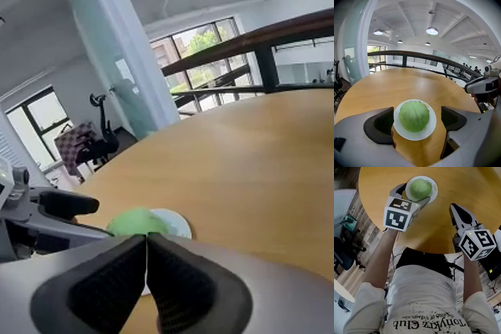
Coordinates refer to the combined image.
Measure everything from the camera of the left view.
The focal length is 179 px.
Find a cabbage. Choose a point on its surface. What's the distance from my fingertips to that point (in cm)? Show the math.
Where the fingertips would meet: pixel (139, 228), depth: about 10.7 cm
Cabbage: pixel (138, 221), depth: about 23.9 cm
Forward = object depth - fingertip depth = 23.9 - 10.7 = 13.2 cm
Right of the fingertips: about -1.0 cm
Down from the fingertips: about 5.6 cm
Distance = sqrt(forward^2 + right^2 + down^2) = sqrt(13.2^2 + (-1.0)^2 + 5.6^2) = 14.4 cm
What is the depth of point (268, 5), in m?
4.162
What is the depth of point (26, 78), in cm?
317.2
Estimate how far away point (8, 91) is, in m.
3.084
